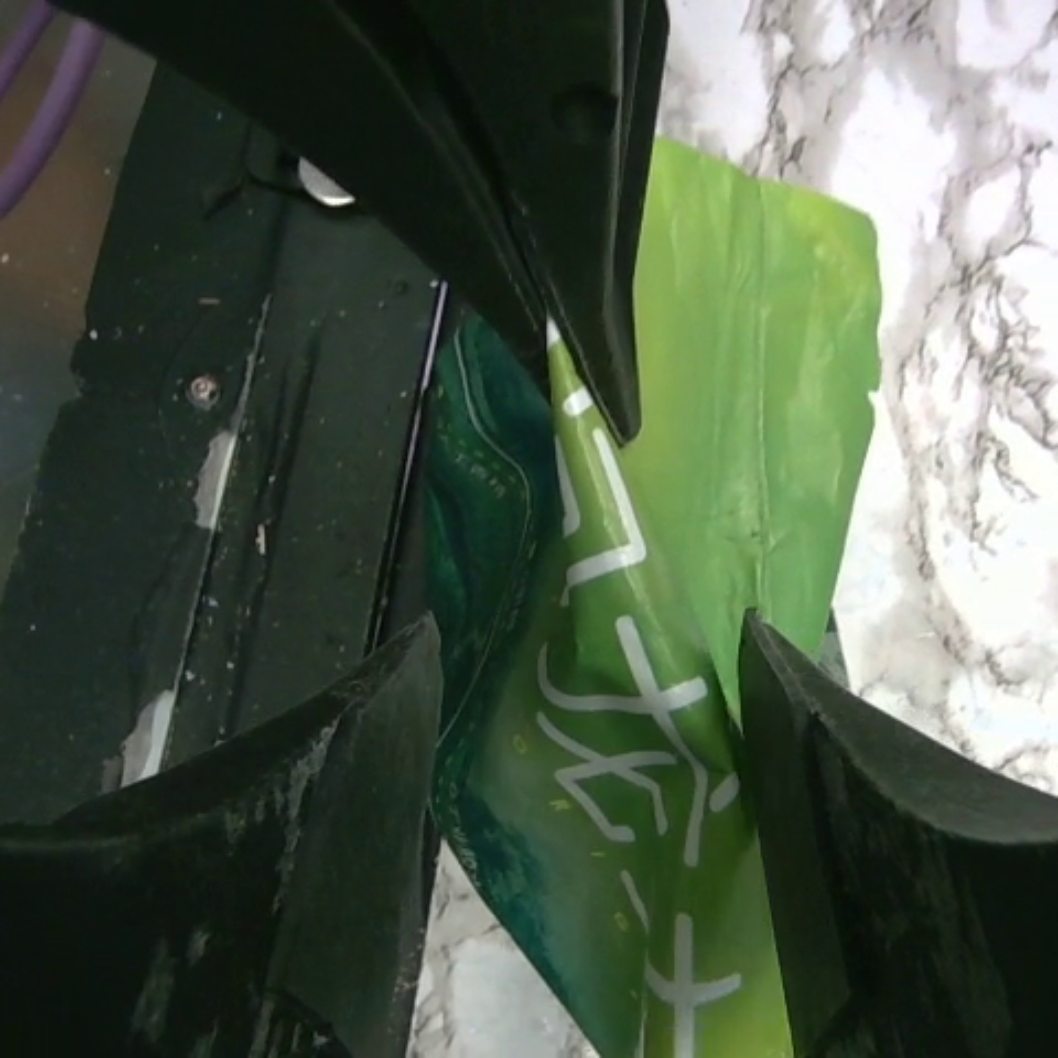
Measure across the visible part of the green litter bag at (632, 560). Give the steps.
Actual span ≈ 18.5 cm
Endpoints: (573, 1014), (686, 149)
Span in the image = √((686 − 573)² + (1014 − 149)²) = 872 px
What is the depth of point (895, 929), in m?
0.065
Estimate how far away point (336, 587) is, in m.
0.314
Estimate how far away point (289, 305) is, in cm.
32.8
